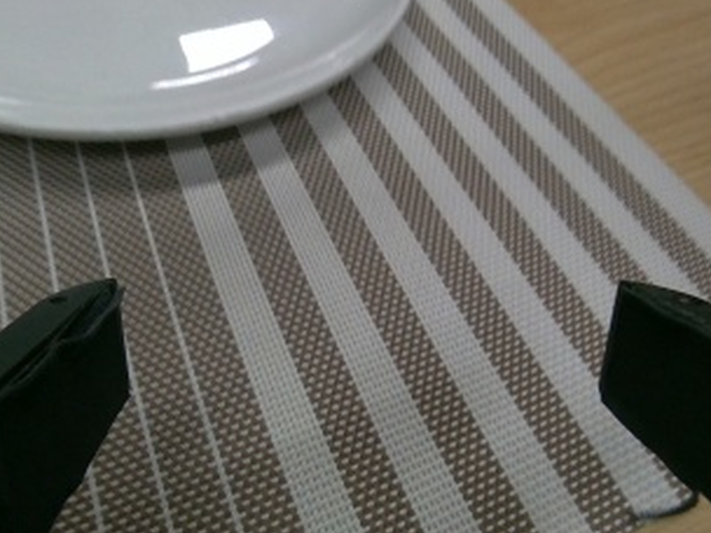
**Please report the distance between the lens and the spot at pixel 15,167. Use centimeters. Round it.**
14 centimeters

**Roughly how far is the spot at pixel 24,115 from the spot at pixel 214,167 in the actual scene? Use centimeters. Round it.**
5 centimeters

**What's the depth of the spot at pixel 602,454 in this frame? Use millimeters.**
120 millimeters

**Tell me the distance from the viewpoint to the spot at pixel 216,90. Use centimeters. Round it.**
16 centimeters

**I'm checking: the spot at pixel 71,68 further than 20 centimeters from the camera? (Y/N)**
N

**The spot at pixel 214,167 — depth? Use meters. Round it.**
0.15 meters

